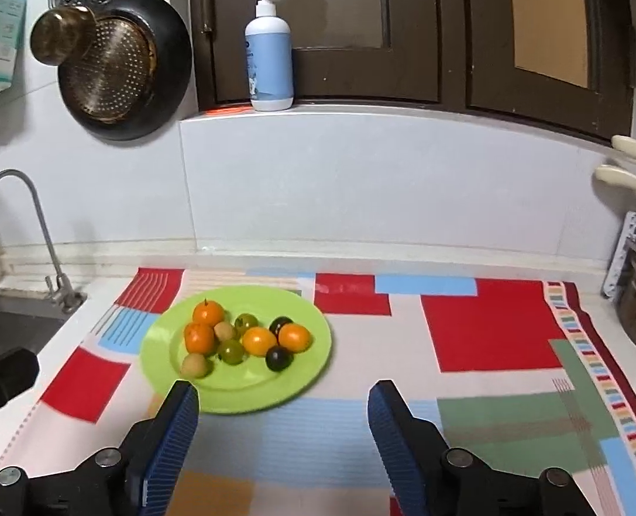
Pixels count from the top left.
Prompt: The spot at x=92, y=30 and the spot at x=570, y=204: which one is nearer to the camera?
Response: the spot at x=92, y=30

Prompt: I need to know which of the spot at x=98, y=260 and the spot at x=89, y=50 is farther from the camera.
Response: the spot at x=98, y=260

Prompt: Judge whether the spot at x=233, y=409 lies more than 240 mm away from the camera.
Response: yes

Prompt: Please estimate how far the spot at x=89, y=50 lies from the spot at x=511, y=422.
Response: about 669 mm

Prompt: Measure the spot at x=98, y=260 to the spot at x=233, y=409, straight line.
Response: about 416 mm

